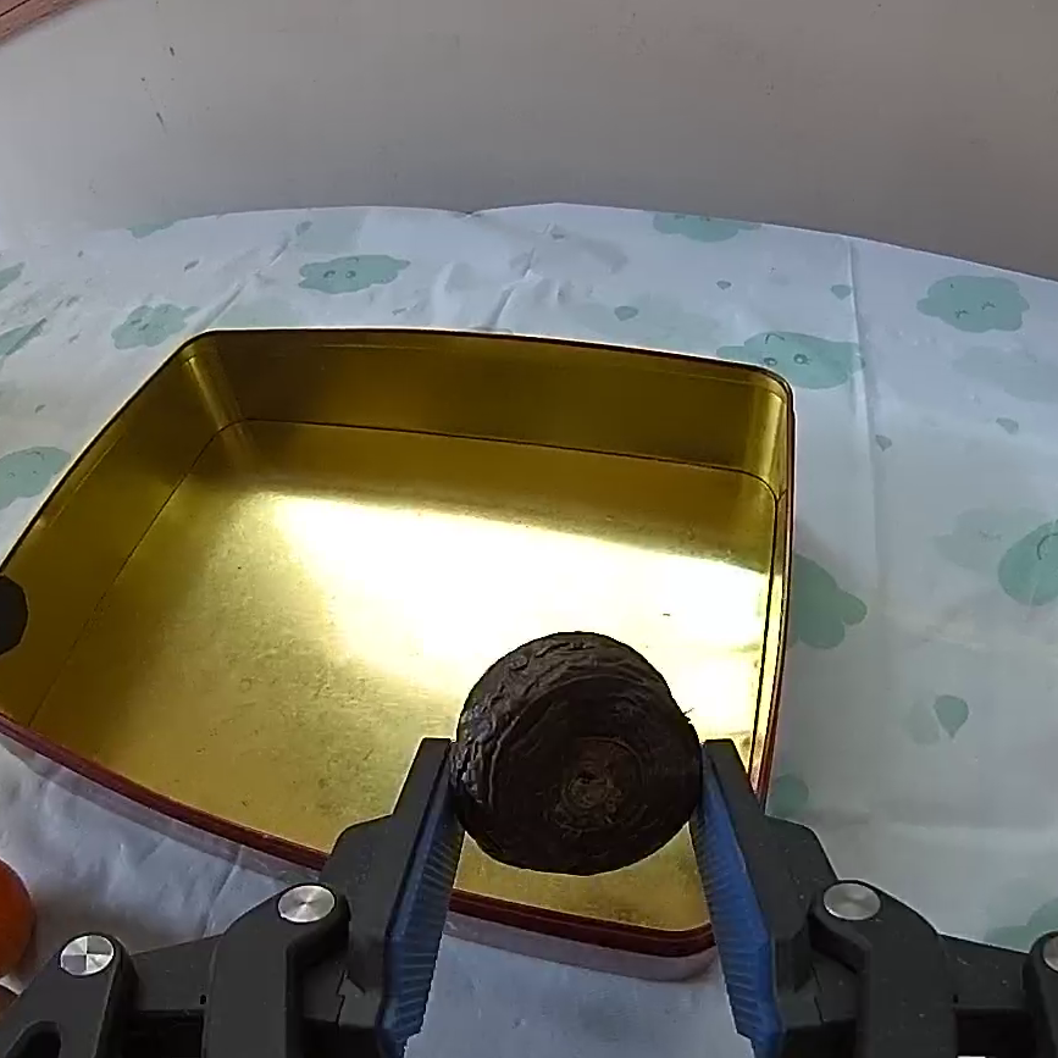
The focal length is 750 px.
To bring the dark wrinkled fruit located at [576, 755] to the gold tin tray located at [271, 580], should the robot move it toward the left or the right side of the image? left
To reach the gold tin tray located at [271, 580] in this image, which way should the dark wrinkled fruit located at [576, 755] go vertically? up
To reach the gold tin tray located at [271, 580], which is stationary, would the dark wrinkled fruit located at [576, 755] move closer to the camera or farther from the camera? farther
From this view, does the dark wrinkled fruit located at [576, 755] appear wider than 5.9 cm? no
